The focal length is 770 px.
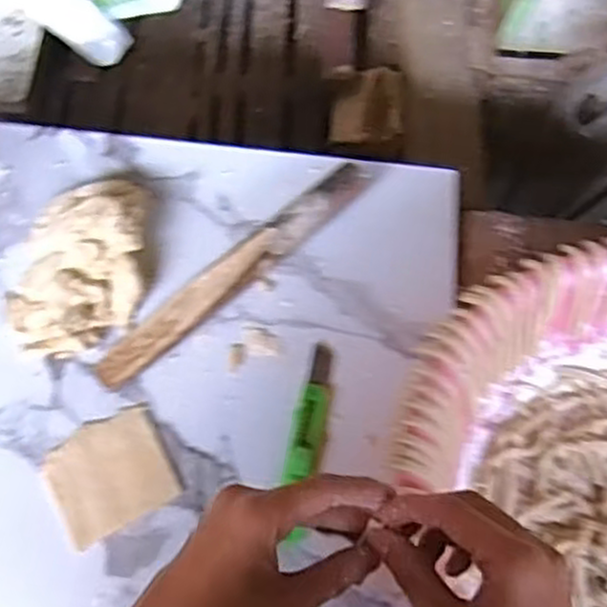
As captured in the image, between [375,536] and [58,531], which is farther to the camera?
[58,531]

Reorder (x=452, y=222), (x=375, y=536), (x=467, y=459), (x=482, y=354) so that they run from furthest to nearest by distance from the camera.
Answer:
1. (x=452, y=222)
2. (x=467, y=459)
3. (x=482, y=354)
4. (x=375, y=536)

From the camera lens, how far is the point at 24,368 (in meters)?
0.673

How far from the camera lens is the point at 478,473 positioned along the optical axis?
26.36 inches

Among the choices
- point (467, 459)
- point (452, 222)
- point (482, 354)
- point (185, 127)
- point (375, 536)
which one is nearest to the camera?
point (375, 536)

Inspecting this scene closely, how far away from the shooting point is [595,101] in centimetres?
101.0

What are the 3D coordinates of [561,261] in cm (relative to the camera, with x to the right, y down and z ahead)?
(20.3, -3.5, 62.8)

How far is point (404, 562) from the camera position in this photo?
418 mm

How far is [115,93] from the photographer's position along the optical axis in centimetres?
122.8

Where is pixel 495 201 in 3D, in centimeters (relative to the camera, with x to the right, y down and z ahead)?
(30.2, -16.5, 123.8)

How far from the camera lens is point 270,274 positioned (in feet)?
2.343

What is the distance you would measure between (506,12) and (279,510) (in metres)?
0.814

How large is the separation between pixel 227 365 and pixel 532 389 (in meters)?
0.266

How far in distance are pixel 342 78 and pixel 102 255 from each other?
68.0cm

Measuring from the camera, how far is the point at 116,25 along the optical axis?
1.008 m

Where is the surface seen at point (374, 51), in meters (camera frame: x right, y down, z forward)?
(0.125, -0.451, 1.349)

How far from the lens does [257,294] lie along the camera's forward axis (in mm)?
707

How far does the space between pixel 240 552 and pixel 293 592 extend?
3.7 centimetres

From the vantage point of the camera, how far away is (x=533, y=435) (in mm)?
680

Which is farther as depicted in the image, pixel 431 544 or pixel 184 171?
pixel 184 171

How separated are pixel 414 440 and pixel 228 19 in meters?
0.970

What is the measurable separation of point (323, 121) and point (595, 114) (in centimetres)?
40.9
